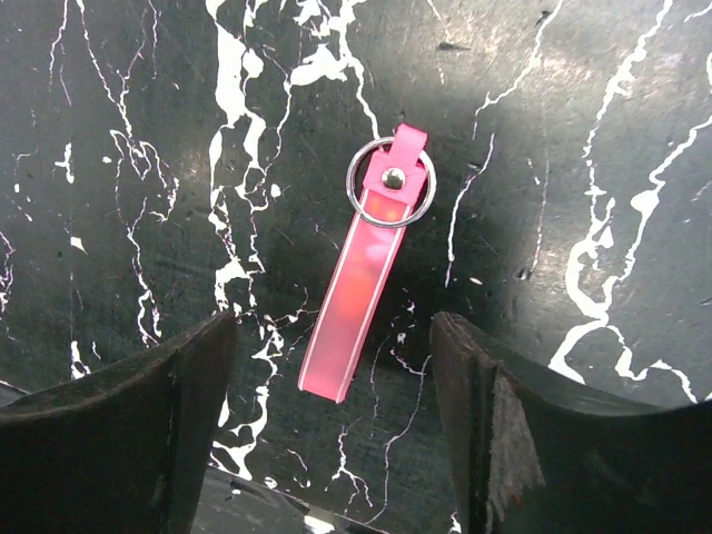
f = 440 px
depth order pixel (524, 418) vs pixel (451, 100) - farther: pixel (451, 100)
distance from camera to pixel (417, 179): 0.143 m
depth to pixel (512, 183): 0.142 m
